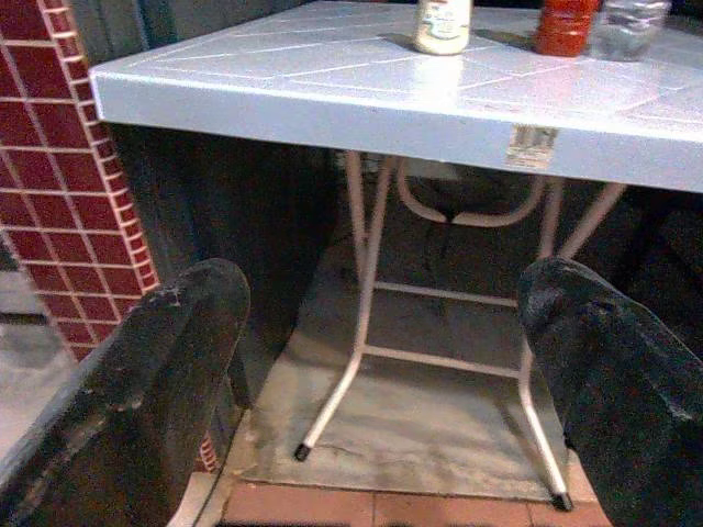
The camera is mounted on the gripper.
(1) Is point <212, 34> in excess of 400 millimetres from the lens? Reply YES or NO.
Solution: YES.
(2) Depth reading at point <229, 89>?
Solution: About 373 millimetres.
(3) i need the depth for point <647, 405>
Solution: About 63 millimetres.
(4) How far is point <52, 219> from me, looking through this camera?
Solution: About 482 millimetres.
